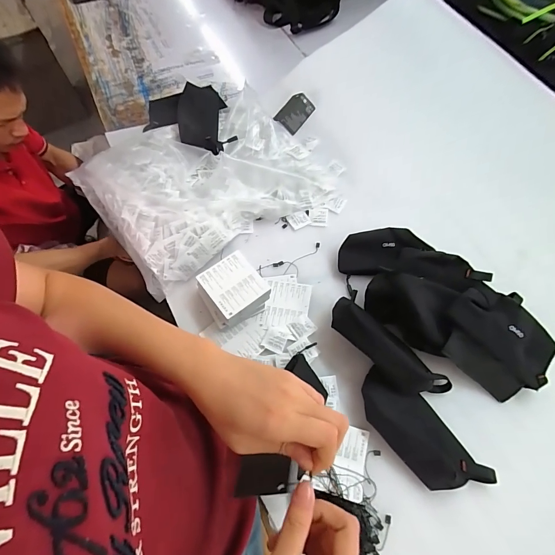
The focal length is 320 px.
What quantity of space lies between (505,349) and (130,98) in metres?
1.004

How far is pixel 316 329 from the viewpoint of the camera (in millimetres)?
573

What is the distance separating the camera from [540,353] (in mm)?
519

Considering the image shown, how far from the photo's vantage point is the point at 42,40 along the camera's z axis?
5.007 feet

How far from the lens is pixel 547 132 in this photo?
1033 mm

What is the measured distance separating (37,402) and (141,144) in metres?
0.682

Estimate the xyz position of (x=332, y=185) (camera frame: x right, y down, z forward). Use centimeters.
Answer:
(12.2, -20.3, 71.6)

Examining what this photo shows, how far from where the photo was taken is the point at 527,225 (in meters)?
1.188

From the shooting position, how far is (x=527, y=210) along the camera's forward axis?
1.174 metres

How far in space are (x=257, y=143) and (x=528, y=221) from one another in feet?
3.485

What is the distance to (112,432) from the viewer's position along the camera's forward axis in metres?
0.200

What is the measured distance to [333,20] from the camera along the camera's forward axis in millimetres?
1092

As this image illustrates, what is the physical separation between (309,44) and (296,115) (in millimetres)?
394

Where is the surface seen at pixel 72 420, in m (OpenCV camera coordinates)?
(-0.109, 0.076, 0.173)

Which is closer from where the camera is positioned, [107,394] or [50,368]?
[50,368]

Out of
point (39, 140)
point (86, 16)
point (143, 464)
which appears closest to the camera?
point (143, 464)

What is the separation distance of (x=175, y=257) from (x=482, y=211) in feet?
3.733

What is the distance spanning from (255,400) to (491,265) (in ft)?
4.312

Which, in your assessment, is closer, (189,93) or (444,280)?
(444,280)

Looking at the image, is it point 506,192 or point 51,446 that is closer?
point 51,446

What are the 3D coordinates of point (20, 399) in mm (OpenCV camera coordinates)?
(-127, 60, 160)

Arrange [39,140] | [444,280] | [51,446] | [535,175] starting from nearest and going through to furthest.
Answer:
[51,446], [444,280], [39,140], [535,175]

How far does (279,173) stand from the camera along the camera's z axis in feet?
2.267
